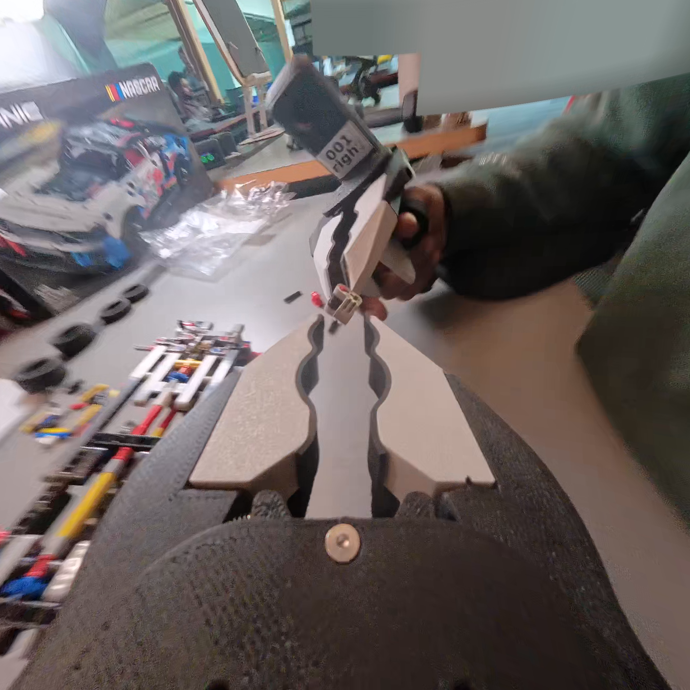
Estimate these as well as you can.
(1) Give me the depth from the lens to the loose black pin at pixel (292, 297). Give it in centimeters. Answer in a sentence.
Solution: Measured from the camera, the loose black pin at pixel (292, 297) is 35.5 cm away.
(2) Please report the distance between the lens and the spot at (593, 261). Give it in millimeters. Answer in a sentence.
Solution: The spot at (593, 261) has a depth from the camera of 284 mm.
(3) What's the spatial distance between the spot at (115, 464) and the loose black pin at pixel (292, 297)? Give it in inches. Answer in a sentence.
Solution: Taking depth into account, the spot at (115, 464) and the loose black pin at pixel (292, 297) are 9.3 in apart.
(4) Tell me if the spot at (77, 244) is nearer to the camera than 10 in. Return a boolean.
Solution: False
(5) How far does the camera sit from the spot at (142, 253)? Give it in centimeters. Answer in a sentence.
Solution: Relative to the camera, the spot at (142, 253) sits at a depth of 53.8 cm.
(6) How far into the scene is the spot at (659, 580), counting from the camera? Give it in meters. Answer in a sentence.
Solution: In camera coordinates, the spot at (659, 580) has a depth of 0.131 m.
